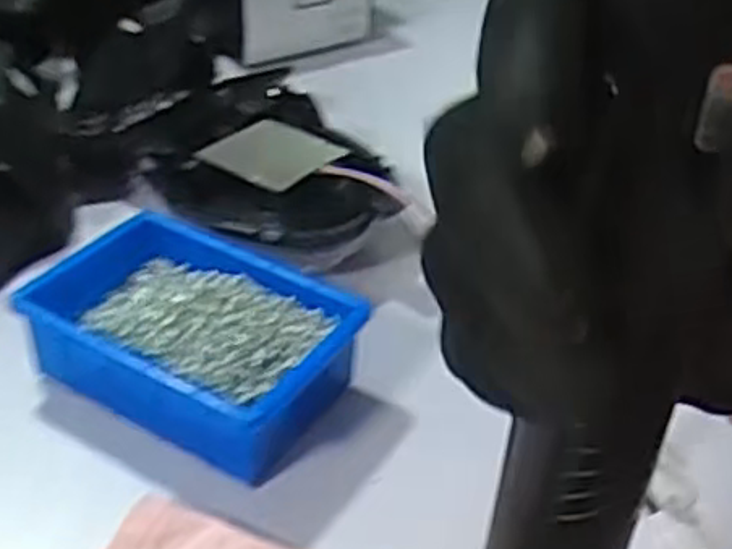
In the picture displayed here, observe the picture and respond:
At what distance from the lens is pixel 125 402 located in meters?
0.47

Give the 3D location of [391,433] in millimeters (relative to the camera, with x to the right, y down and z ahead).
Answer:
(12, 76, 480)

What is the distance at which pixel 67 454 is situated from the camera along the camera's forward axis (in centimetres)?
46.4

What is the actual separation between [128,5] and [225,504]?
53.3 cm

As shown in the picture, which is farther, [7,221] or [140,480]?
[7,221]

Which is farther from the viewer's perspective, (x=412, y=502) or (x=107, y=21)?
(x=107, y=21)

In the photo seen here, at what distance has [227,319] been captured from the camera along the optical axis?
1.521ft

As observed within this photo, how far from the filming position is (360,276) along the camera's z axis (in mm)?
560

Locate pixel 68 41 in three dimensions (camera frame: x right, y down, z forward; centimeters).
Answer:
(-24.3, -19.0, 80.3)

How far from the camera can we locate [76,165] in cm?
62.2

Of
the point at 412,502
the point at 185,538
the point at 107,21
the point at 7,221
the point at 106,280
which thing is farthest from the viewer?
the point at 107,21

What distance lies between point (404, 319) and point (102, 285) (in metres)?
0.16

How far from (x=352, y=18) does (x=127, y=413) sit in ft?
1.50

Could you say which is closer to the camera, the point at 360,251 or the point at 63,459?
the point at 63,459

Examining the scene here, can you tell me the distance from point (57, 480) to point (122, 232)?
0.13m

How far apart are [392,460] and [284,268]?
0.358 ft

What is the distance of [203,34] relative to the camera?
0.81 meters

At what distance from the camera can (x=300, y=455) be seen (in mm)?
464

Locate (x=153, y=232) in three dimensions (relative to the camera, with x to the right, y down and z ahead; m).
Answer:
(-0.111, -0.022, 0.518)

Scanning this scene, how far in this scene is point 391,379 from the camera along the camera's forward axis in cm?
50.5

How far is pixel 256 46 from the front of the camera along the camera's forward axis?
0.79 meters

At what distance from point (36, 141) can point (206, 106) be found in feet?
0.54

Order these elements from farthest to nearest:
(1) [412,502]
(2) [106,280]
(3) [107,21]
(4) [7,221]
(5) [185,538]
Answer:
(3) [107,21] → (4) [7,221] → (2) [106,280] → (1) [412,502] → (5) [185,538]
